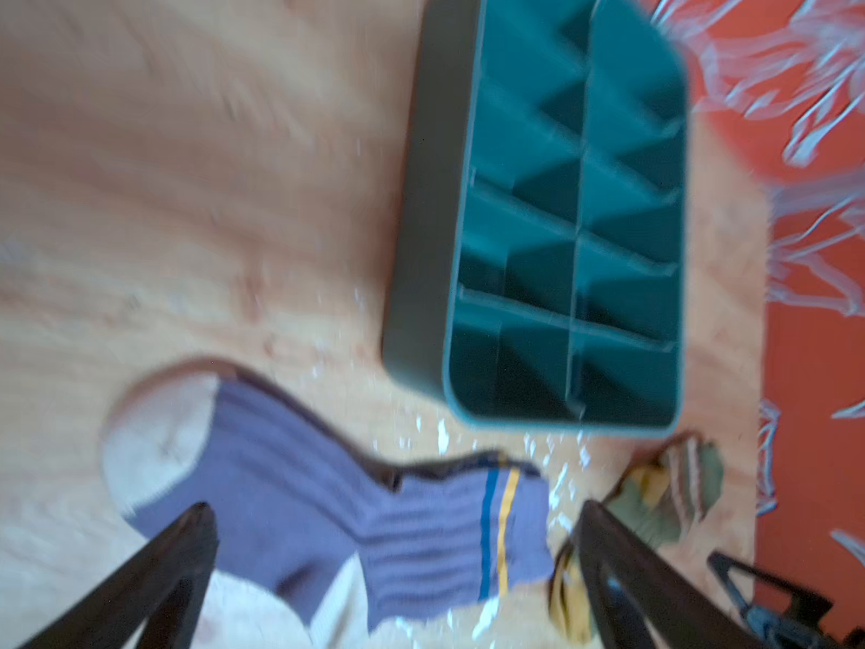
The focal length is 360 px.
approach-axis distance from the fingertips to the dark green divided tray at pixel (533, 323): 6.4 inches
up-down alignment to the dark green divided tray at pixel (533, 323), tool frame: Down by 1.3 inches
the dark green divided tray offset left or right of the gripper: Right by 4.0 inches
